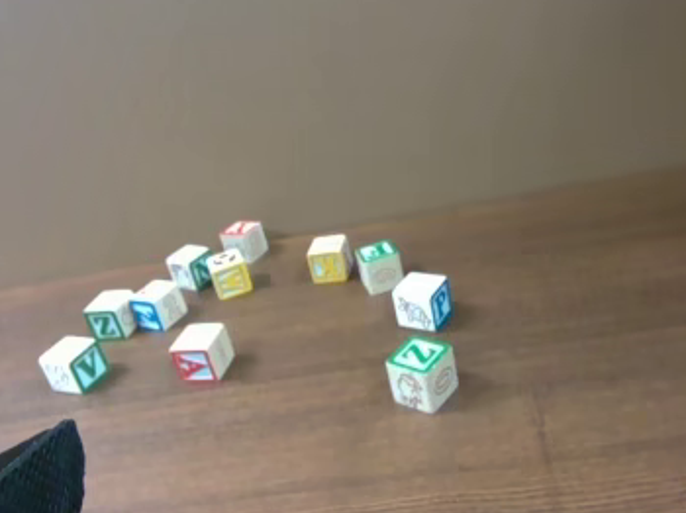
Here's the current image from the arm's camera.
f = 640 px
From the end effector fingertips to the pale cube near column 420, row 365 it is 283 mm.
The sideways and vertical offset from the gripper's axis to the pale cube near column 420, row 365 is 16 mm right and 156 mm down.
